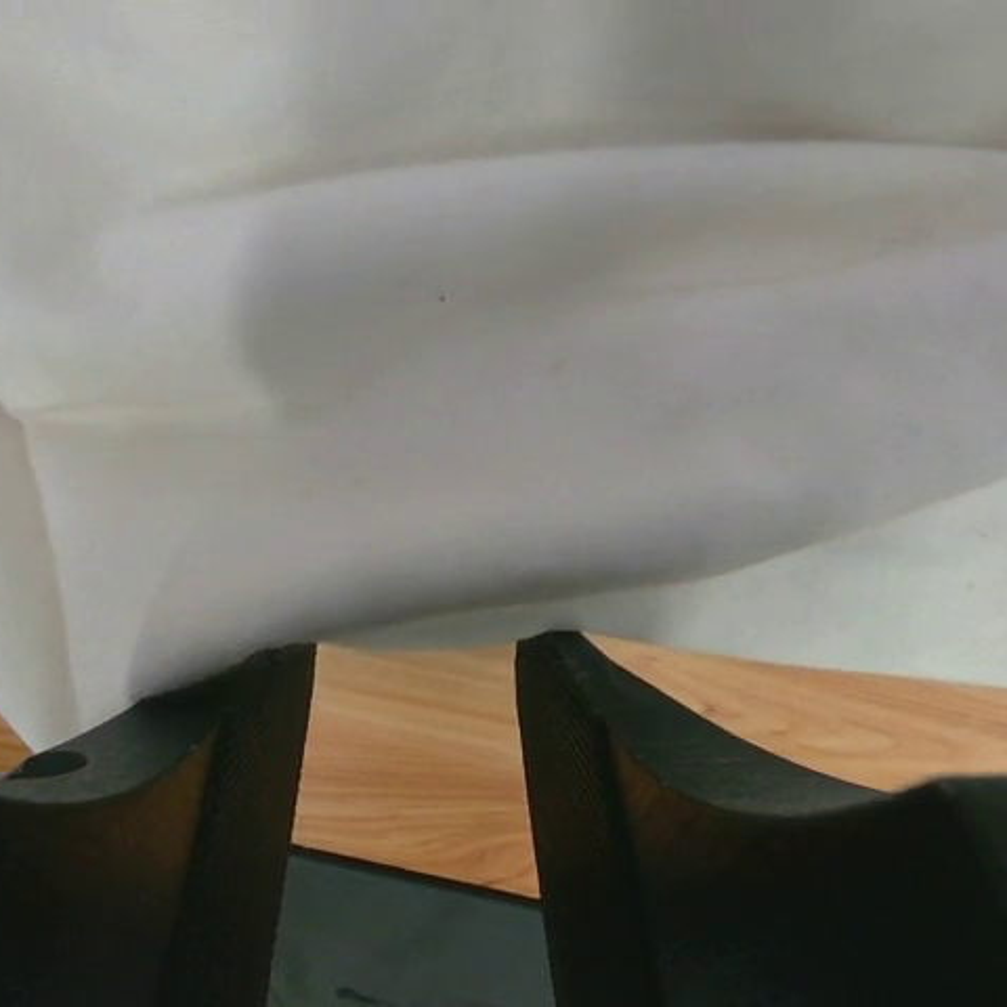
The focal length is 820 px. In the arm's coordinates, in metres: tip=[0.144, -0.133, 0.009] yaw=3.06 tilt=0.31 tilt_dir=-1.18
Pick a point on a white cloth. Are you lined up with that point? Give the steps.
White cloth: pixel (282, 319)
Going straight down, the gripper lands at: (412, 622)
Error right in the image: about -0.019 m
Error up in the image: about 0.057 m
Image right, in the arm's axes = (cos(yaw), sin(yaw)) = (cos(3.06), sin(3.06)) = (-0.997, 0.082)
Image up, in the arm's axes = (-sin(yaw), cos(yaw)) = (-0.082, -0.997)
Move = error right * image right + error up * image up = -0.019 * (-0.997, 0.082) + 0.057 * (-0.082, -0.997) = (0.014, -0.058) m
New position = tip + move = (0.144, -0.133) + (0.014, -0.058) = (0.158, -0.191) m
Length of the move = sqrt(0.014^2 + (-0.058)^2) = 0.060 m
Lined up (within 0.02 m)? 0.060 >= 0.02, so no
